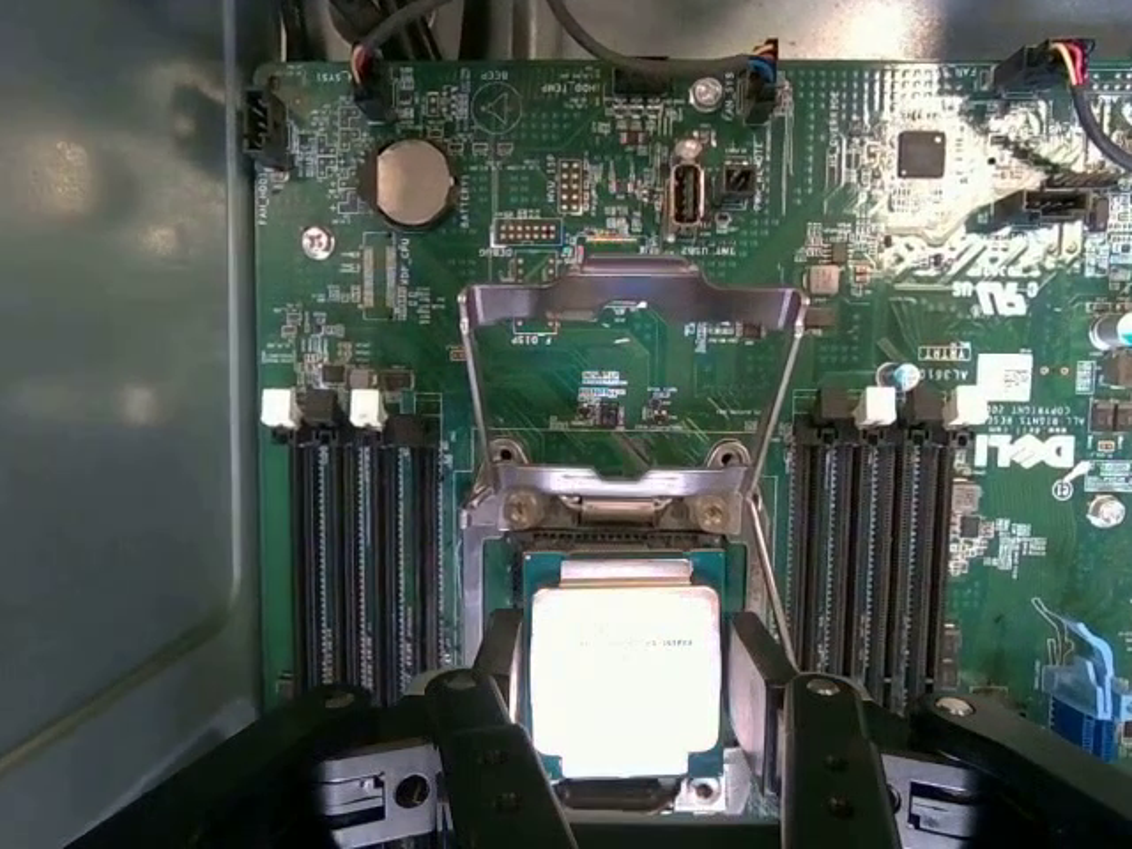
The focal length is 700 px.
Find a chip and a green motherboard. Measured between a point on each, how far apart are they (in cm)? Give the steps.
Chip: pixel (922, 149), depth ≈ 16.4 cm
Green motherboard: pixel (871, 195), depth ≈ 16.5 cm
Offset in the image plane ≈ 1.6 cm
Depth offset = 16.5 - 16.4 = 0.1 cm
Total distance = sqrt(offset in the image plane^2 + depth offset^2) = sqrt(1.6^2 + 0.1^2) = 1.6 cm
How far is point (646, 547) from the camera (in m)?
0.162
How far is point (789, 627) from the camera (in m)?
0.170
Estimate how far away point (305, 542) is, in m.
0.172
